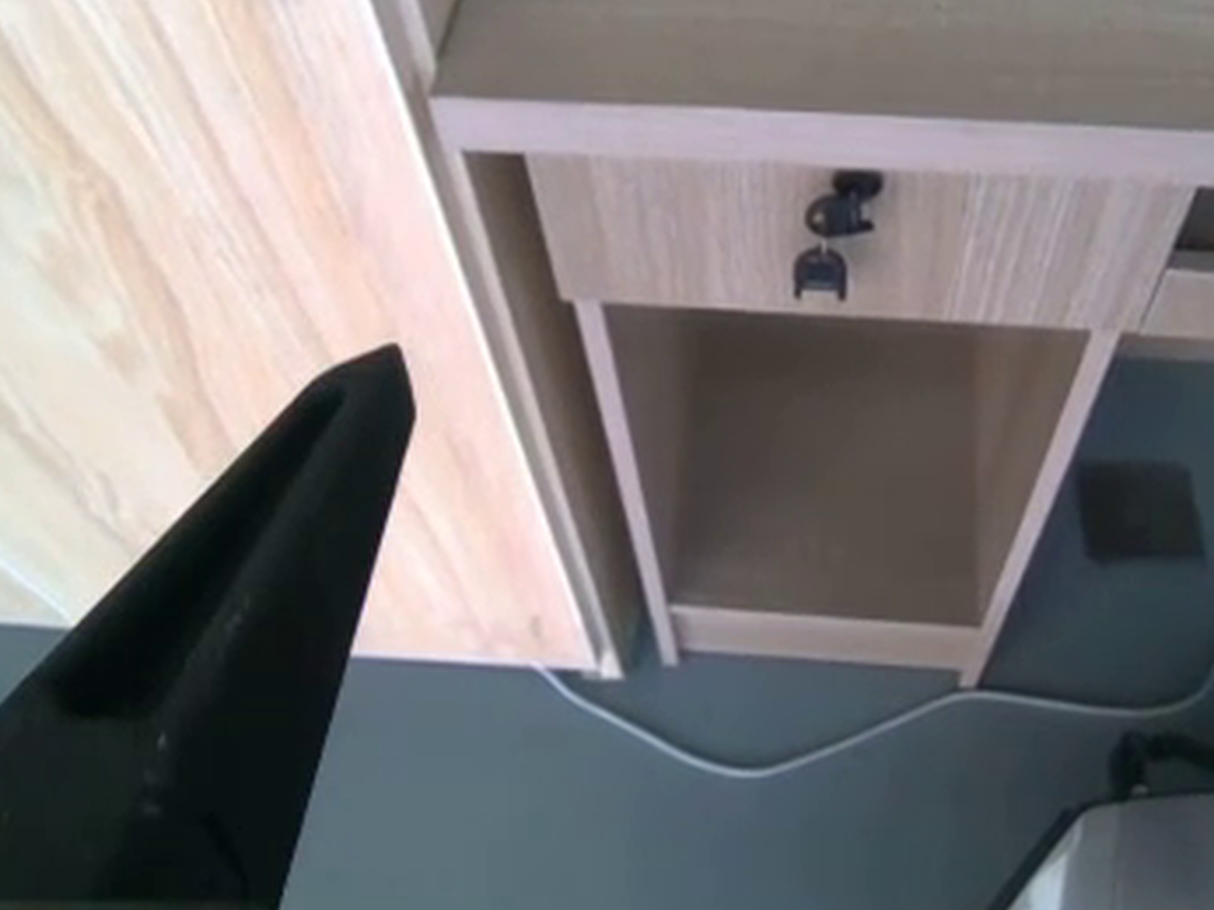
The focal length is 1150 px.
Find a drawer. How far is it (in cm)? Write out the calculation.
Pixel: (680, 232)
Edge pixels: (547, 230), (1163, 257)
Size in pixels = √((1163 - 547)² + (257 - 230)²) = 617 px
Actual size ≈ 29.4 cm
Depth = focal length × actual size / size in pixels = 1150 × 29.4 / 617 = 54.8 cm
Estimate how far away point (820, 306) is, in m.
0.59
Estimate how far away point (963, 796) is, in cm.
103.4
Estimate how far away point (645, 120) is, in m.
0.47
